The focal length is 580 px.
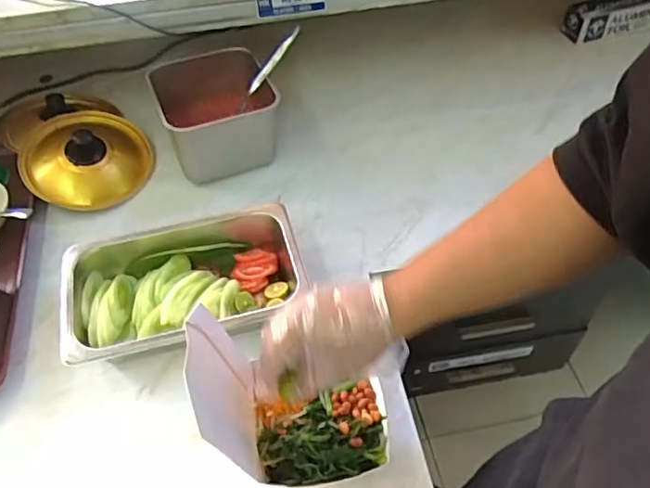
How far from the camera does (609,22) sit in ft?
3.314

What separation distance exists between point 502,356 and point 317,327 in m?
0.724

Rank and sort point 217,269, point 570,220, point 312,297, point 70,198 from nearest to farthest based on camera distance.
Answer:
point 570,220 → point 312,297 → point 217,269 → point 70,198

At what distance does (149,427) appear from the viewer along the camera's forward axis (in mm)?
589

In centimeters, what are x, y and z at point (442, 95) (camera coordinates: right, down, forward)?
(20.1, -25.4, 99.5)

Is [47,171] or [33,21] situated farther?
[47,171]

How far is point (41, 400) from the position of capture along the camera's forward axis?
0.611 m

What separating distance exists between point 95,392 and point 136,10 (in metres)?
0.467

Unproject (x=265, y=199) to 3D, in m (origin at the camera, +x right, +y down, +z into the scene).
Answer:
(-0.081, -0.060, 0.792)

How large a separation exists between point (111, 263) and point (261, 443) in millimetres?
280

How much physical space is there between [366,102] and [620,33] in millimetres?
486

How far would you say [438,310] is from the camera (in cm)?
45.0

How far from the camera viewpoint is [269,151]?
2.686ft

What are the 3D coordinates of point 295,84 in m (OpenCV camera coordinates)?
(-0.045, -0.239, 0.870)

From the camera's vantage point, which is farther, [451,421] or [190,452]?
[451,421]

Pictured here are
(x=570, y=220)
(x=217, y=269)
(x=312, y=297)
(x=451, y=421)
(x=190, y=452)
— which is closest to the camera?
(x=570, y=220)

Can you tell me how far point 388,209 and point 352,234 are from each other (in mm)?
66

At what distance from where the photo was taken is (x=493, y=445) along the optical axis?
4.411 ft

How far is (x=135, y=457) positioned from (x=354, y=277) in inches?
12.43

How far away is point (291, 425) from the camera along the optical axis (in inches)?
22.05

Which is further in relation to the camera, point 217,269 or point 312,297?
point 217,269

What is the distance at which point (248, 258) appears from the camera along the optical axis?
0.702 metres

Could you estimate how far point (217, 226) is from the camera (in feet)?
2.277
